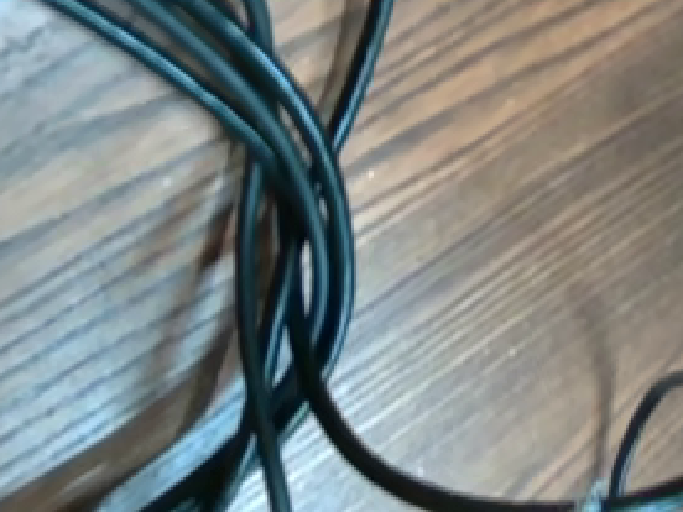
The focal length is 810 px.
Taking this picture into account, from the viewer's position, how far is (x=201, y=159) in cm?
16.3

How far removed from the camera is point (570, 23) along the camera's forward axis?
7.69 inches

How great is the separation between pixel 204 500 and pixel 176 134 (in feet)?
0.278

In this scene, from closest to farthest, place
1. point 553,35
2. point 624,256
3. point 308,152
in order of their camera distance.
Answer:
point 308,152 < point 553,35 < point 624,256

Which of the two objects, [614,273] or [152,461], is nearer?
[152,461]

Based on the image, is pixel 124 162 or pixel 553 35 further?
pixel 553 35

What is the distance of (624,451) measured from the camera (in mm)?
273

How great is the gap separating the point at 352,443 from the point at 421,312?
0.142 feet

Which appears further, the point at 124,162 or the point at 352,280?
the point at 352,280

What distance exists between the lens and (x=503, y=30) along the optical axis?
187 millimetres

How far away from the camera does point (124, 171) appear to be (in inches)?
6.14

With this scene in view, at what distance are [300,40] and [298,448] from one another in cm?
9.9

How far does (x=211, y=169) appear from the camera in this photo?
0.164 meters

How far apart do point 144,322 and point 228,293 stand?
0.019 m

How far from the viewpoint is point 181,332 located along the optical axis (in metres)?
0.174

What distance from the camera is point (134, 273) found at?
0.537ft

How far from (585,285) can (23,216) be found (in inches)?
6.09

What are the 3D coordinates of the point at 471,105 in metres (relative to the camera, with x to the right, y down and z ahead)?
(0.031, -0.035, 0.190)

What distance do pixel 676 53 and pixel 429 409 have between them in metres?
0.118

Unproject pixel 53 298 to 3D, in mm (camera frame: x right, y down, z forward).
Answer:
(-56, 8, 158)

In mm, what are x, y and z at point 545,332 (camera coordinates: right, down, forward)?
(60, 22, 231)

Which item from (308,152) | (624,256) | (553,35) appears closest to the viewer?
(308,152)

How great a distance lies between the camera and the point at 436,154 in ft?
0.624
